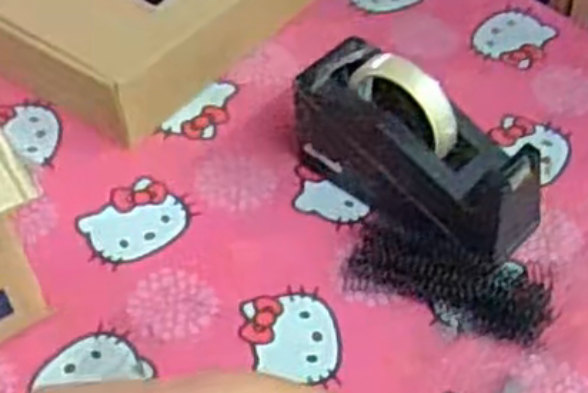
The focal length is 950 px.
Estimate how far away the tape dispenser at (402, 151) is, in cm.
74.6
